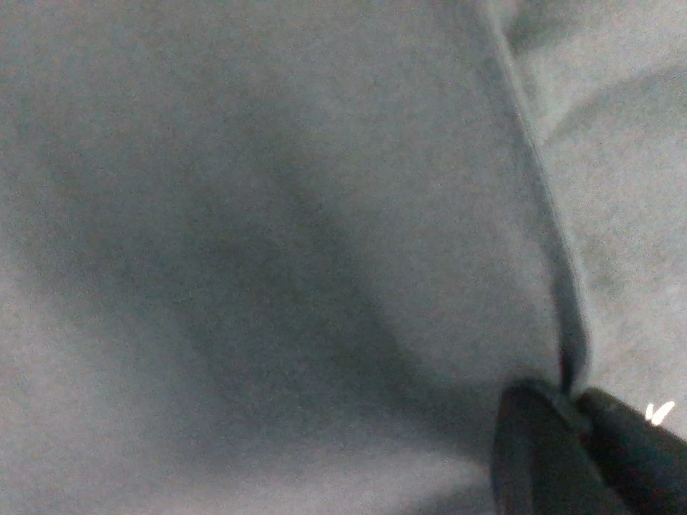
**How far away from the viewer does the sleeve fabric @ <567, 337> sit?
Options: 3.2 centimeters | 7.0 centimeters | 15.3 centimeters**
15.3 centimeters

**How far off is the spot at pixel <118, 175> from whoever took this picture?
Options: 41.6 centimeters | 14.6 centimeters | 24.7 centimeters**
14.6 centimeters

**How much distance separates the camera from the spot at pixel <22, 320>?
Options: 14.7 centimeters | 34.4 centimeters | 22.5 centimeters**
14.7 centimeters

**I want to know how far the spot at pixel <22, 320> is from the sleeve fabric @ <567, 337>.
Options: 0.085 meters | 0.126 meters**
0.126 meters

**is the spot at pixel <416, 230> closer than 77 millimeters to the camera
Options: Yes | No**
No

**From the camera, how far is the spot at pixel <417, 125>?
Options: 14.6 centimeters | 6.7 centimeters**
14.6 centimeters

